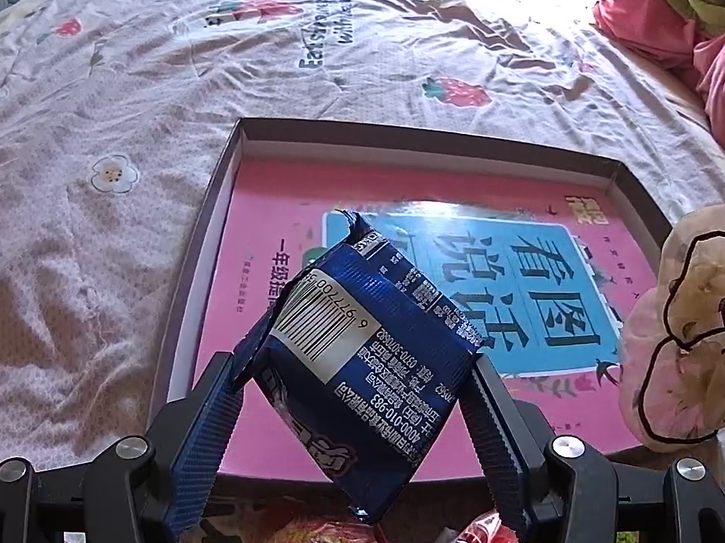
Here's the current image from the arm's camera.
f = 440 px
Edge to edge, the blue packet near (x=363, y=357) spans 5.1 cm.
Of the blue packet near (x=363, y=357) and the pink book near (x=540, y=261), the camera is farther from the pink book.
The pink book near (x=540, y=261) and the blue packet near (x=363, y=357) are 19.3 cm apart.
